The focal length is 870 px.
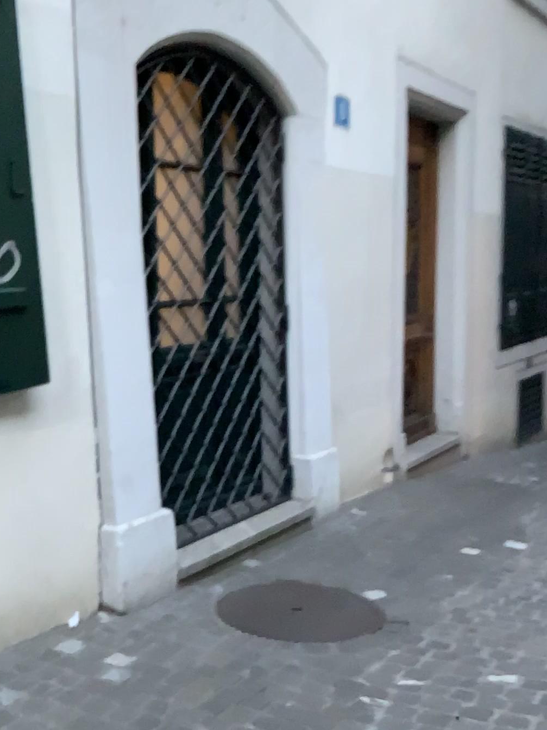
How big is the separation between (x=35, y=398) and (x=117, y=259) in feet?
2.28

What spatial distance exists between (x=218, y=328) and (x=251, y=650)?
189cm

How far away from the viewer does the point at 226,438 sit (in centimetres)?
459

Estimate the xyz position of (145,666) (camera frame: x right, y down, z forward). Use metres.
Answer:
(-0.46, 1.07, 3.04)

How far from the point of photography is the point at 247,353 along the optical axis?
15.5ft

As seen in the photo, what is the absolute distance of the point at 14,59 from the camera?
3.02 meters

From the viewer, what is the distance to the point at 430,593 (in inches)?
155

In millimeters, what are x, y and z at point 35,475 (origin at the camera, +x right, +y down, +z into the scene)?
(-906, 419, 3266)

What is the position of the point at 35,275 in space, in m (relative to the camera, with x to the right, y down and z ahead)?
(-0.87, -0.33, 3.17)

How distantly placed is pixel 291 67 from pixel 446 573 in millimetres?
2745

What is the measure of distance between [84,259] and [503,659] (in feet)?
7.21

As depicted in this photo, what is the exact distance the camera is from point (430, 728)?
2650 mm

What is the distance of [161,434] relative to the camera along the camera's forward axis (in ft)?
13.5

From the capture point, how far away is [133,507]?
3.64 metres

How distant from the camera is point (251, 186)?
15.8 feet

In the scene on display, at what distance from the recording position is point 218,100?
14.7 feet
